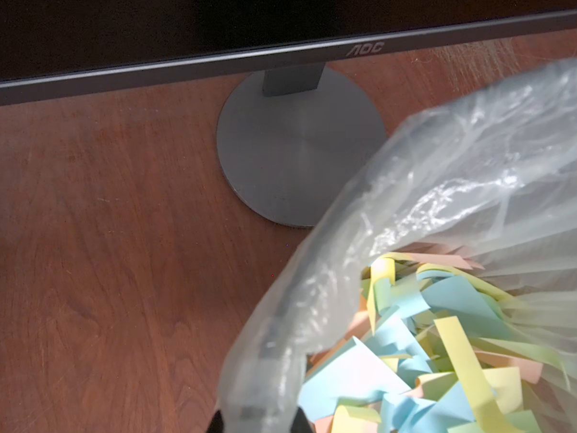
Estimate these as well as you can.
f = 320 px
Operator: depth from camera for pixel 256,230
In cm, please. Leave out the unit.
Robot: 34.0
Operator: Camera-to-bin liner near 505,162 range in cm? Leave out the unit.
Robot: 11.3
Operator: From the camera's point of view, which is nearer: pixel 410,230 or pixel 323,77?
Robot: pixel 410,230
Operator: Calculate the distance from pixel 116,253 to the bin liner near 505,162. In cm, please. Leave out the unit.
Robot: 32.0
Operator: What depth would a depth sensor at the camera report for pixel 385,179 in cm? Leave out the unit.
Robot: 9.8
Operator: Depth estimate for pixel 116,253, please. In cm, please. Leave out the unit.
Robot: 31.2
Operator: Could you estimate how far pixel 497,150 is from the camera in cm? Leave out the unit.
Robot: 11.0
